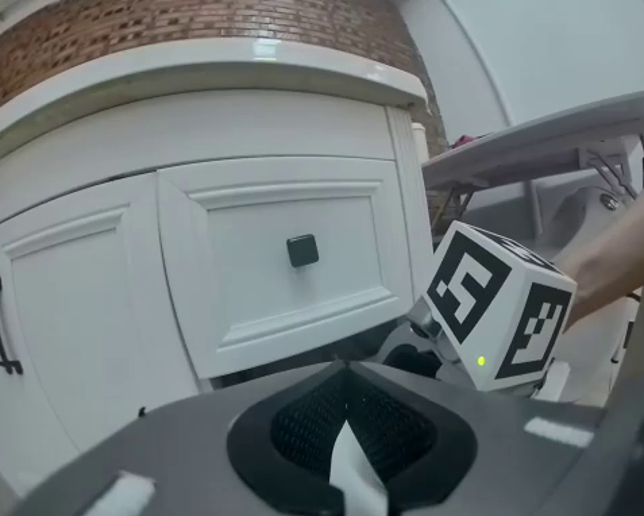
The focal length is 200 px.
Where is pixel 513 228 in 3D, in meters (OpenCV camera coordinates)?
(0.861, -0.145, 0.695)

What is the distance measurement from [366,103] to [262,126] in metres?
0.16

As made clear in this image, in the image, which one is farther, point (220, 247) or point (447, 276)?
point (220, 247)

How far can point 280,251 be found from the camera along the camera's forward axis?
21.7 centimetres

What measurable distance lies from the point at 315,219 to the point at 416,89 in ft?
0.84

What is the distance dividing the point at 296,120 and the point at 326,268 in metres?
0.18

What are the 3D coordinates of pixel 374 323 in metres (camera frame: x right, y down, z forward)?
(0.067, 0.084, 0.247)

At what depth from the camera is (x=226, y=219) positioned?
7.77 inches

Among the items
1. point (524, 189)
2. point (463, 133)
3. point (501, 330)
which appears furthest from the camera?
point (463, 133)

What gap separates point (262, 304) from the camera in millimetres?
210

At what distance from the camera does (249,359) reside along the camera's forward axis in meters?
0.20

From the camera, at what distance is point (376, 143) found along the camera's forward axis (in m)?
0.26

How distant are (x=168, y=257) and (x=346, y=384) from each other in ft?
0.64

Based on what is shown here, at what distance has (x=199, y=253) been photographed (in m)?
0.19

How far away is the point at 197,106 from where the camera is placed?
0.18 m

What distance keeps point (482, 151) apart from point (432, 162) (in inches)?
5.39

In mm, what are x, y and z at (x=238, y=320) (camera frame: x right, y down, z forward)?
(-88, 64, 201)

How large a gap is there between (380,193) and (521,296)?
0.22 meters

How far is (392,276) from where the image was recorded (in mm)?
263

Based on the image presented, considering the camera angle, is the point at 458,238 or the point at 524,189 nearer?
the point at 458,238

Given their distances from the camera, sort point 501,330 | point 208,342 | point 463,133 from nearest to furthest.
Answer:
point 501,330, point 208,342, point 463,133

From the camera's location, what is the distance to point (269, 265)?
21.3 cm

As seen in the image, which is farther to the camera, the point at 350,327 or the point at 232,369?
the point at 350,327
